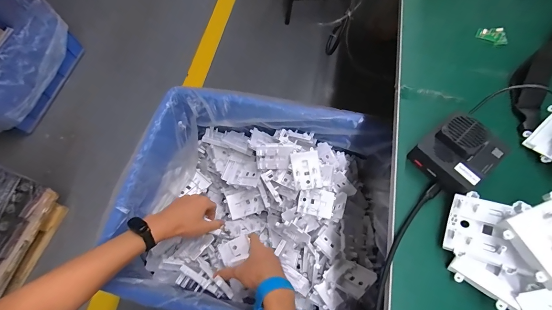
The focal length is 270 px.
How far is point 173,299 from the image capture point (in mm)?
444

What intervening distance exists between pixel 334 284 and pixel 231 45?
120.4cm

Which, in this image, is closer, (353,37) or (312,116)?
(312,116)

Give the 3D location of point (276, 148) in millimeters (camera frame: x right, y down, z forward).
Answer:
(2, -15, 582)

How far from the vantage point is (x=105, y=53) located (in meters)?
1.300

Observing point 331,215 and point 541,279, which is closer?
point 541,279

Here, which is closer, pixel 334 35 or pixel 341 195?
pixel 341 195

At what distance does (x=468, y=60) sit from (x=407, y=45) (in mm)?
87

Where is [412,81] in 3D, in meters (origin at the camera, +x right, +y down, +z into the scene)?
(0.188, -0.102, 0.377)

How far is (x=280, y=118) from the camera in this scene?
1.832 ft

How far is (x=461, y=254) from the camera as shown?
272 mm

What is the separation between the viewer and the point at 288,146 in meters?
0.582

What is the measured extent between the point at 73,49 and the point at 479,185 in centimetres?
158.5

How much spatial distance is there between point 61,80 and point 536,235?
1606 millimetres

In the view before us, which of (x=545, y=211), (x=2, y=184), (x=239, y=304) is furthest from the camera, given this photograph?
(x=2, y=184)

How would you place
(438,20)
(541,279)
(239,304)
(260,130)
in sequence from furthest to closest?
1. (260,130)
2. (239,304)
3. (438,20)
4. (541,279)

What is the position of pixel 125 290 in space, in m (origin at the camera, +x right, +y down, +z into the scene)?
(-0.244, 0.220, 0.445)

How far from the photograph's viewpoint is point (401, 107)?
0.363m

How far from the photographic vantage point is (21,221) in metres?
0.877

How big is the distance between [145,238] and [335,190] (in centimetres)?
39.6

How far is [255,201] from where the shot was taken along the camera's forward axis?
65.3cm

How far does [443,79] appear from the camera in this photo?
379 millimetres

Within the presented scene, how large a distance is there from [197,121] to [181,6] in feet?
3.553
